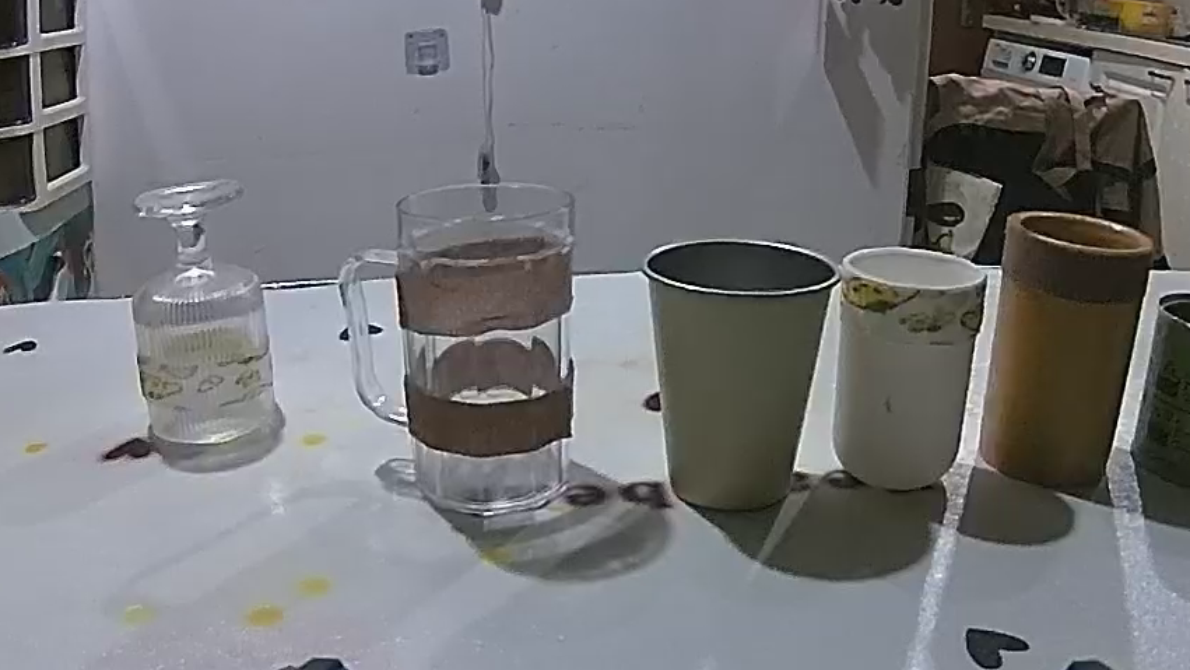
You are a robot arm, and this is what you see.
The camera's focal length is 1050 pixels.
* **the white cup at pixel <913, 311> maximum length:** 111 mm
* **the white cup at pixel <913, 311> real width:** 58 mm
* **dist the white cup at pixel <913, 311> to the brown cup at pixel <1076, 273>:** 81 mm
